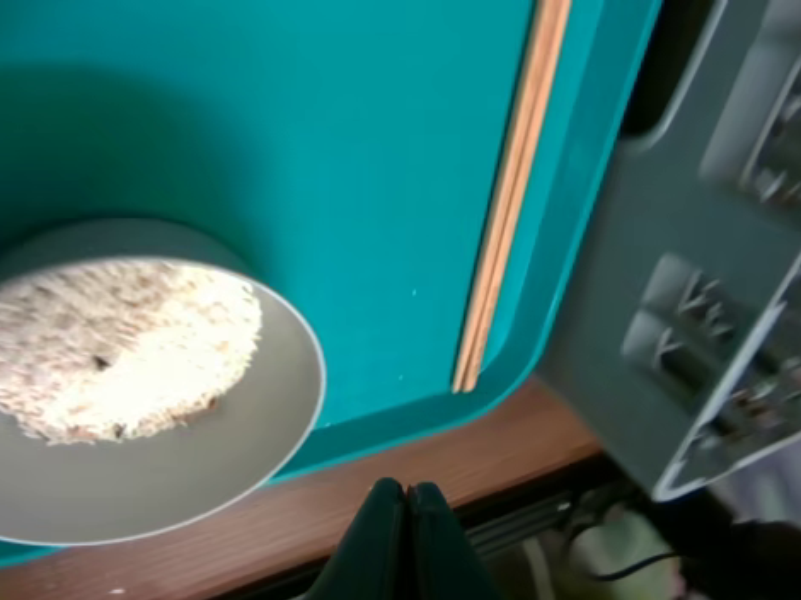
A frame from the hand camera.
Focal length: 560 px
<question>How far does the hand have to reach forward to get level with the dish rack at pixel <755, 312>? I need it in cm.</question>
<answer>Approximately 11.8 cm</answer>
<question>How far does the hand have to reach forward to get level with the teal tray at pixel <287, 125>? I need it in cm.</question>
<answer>Approximately 12.2 cm</answer>
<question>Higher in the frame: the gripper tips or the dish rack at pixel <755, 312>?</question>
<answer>The dish rack at pixel <755, 312></answer>
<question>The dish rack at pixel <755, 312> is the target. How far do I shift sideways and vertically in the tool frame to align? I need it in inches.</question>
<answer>5.3 in right, 0.9 in down</answer>
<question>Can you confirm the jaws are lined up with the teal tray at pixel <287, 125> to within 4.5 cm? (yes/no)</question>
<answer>No</answer>
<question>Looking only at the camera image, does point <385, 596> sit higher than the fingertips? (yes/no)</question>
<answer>No</answer>
